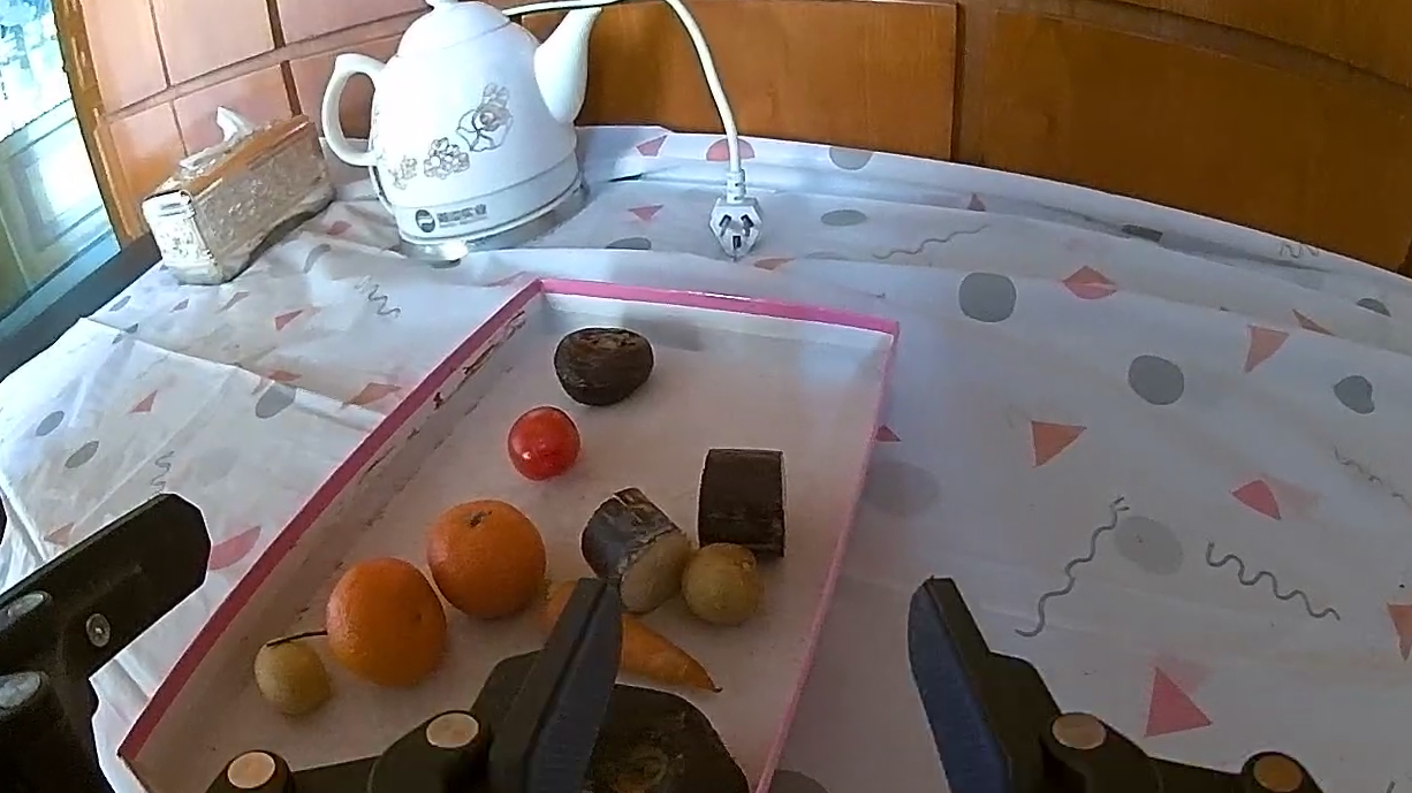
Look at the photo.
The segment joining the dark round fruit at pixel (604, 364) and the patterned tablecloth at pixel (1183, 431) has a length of 10.5 inches.
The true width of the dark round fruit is 1.7 inches.
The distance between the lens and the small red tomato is 10.2 inches.
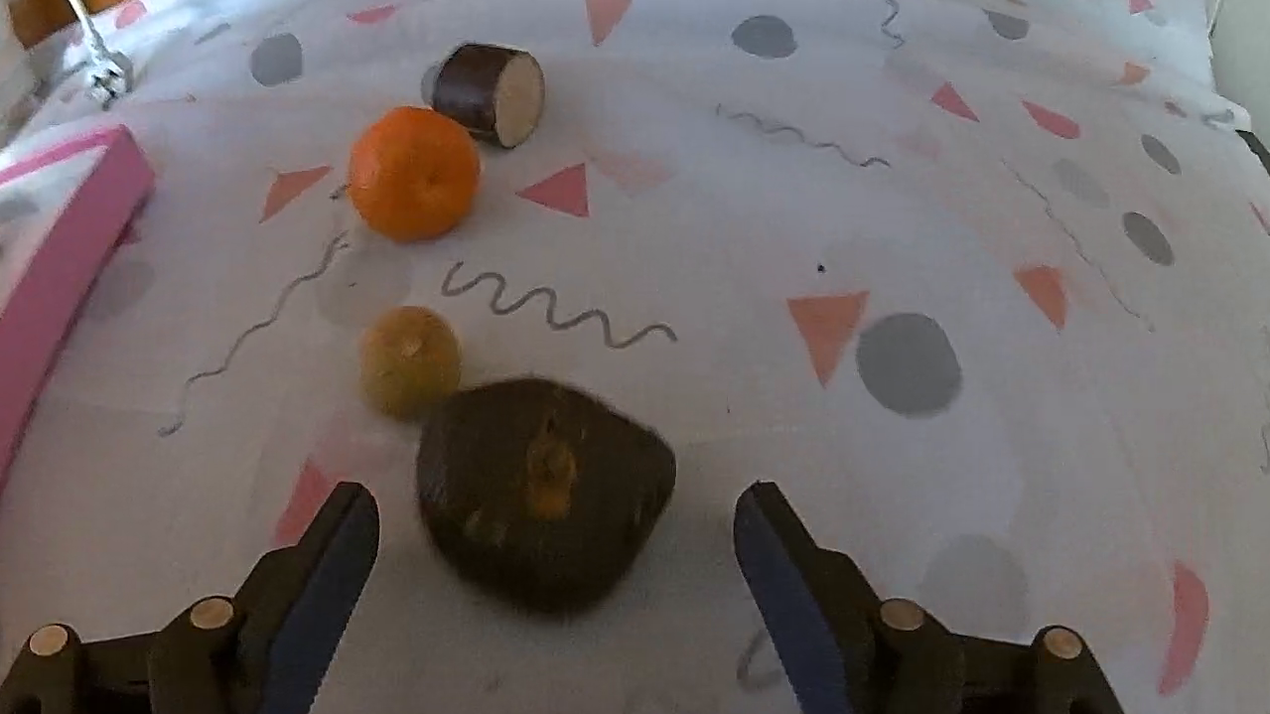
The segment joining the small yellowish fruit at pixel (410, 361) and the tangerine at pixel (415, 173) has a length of 2.4 inches.
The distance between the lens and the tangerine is 6.6 inches.
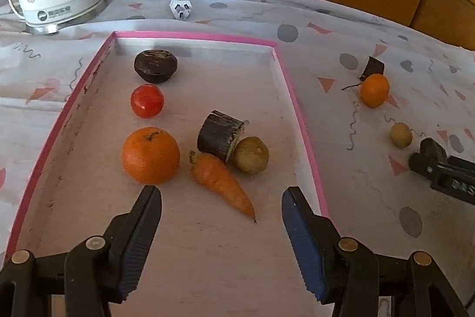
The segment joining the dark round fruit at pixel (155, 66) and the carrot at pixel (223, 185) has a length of 5.3 inches.
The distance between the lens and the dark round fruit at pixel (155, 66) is 9.7 inches.
